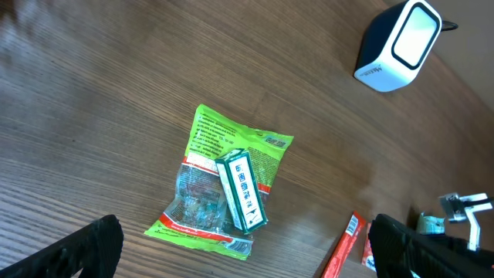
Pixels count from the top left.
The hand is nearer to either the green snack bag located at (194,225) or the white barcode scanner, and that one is the green snack bag.
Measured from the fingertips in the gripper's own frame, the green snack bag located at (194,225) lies 2.3 inches left, 5.4 inches down and 5.5 inches forward.
